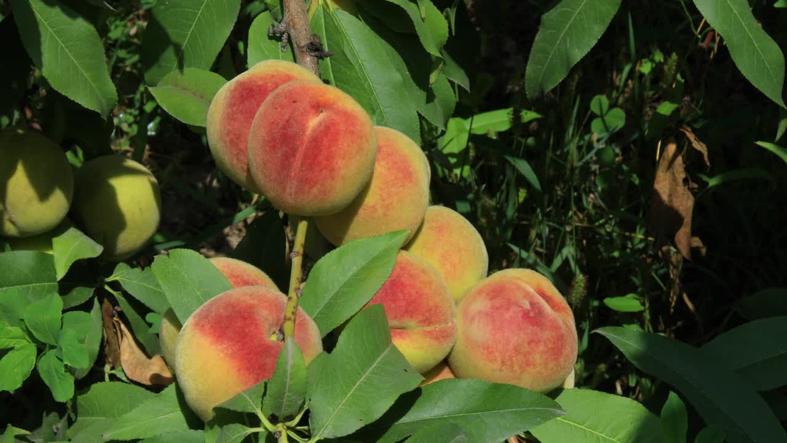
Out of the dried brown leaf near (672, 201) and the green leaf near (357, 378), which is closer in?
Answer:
Between the dried brown leaf near (672, 201) and the green leaf near (357, 378), the lens is nearest to the green leaf.
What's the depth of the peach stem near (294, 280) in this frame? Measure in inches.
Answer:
Relative to the camera, the peach stem near (294, 280) sits at a depth of 20.7 in.
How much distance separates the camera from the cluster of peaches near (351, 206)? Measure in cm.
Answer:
The cluster of peaches near (351, 206) has a depth from the camera of 55.8 cm.
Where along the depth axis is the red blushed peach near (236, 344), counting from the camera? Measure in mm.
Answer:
The z-distance from the camera to the red blushed peach near (236, 344) is 501 mm.
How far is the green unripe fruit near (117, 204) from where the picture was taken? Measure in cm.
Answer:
Seen from the camera, the green unripe fruit near (117, 204) lies at a depth of 70.0 cm.
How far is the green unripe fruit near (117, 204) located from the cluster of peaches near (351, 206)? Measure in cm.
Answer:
The distance separating the green unripe fruit near (117, 204) and the cluster of peaches near (351, 206) is roughly 20.5 cm.
